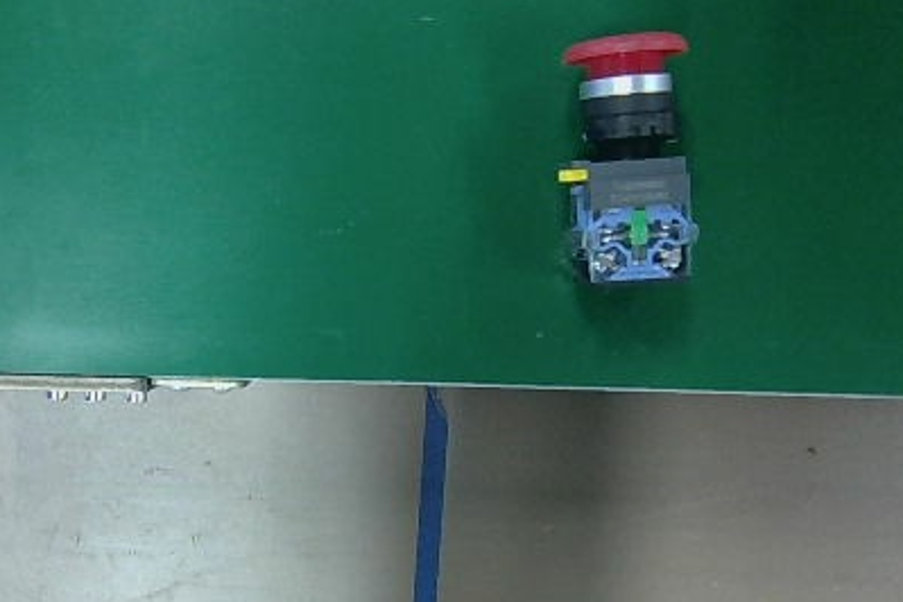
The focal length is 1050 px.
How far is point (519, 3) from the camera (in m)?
0.356
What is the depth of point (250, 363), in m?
0.371
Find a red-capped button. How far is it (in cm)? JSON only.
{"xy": [614, 55], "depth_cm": 34.4}
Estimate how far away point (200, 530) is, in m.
0.451
